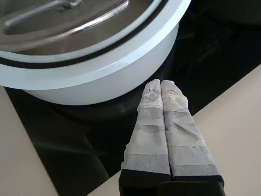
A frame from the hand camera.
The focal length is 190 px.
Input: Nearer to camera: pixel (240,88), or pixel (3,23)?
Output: pixel (3,23)
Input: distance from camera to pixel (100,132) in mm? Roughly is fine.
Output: approx. 297 millimetres
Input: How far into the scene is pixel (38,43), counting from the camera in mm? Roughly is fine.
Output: approx. 148 millimetres
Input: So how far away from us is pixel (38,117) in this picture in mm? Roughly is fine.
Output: approx. 316 millimetres
